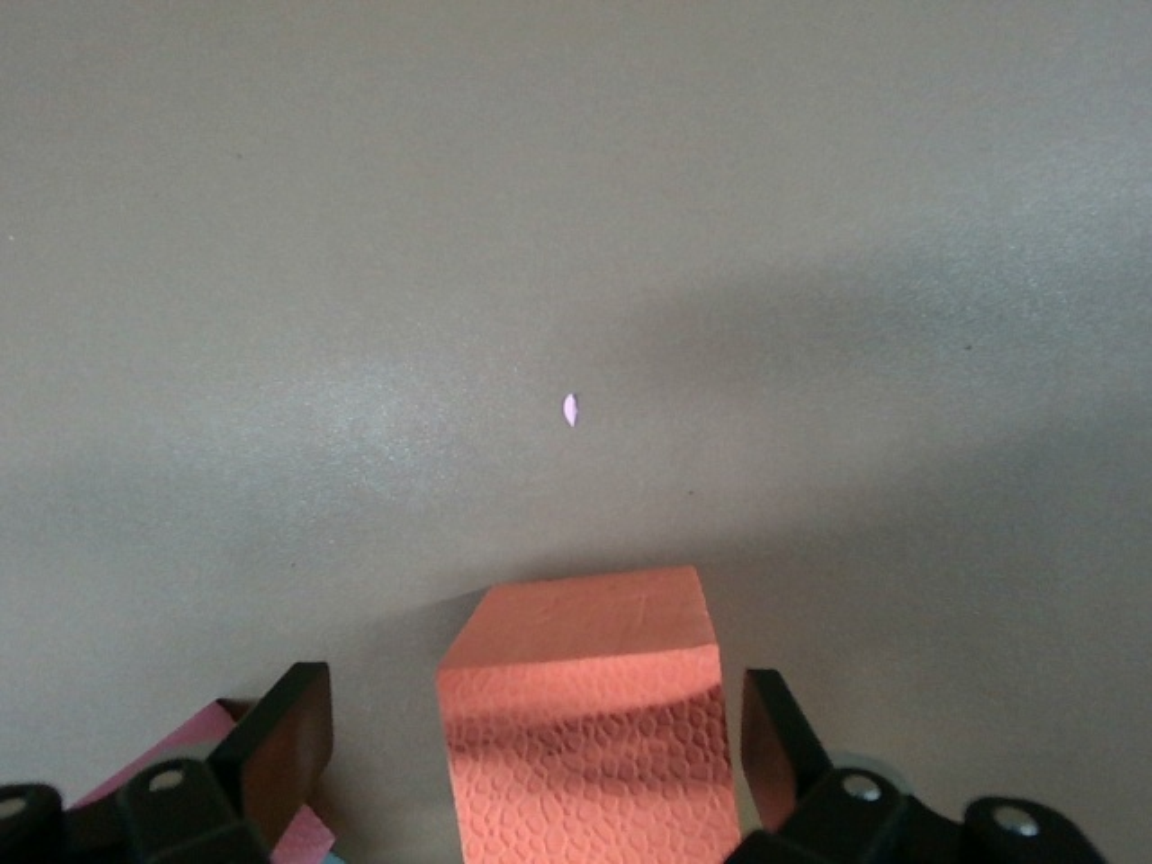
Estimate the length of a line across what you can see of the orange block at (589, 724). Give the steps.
Actual size ≈ 5.8 cm
Edges: (447, 741), (723, 710)
Apparent size = √((723 - 447)² + (741 - 710)²) = 278 px
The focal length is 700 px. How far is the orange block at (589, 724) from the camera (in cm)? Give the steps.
Depth = focal length · actual size / apparent size = 700 · 5.8 / 278 = 14.6 cm
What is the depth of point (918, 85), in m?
0.185
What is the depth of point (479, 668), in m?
0.146
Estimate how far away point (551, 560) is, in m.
0.205
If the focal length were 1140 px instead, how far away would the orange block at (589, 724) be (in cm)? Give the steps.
Depth = focal length · actual size / apparent size = 1140 · 5.8 / 278 = 23.8 cm
